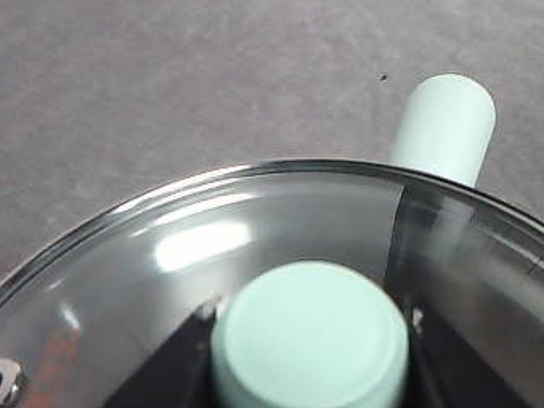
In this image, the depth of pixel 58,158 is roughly 41 centimeters.
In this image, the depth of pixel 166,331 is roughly 16 centimeters.
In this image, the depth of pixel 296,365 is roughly 9 centimeters.
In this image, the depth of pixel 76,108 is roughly 44 centimeters.
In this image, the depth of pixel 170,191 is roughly 17 centimeters.
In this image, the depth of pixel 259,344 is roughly 10 centimeters.
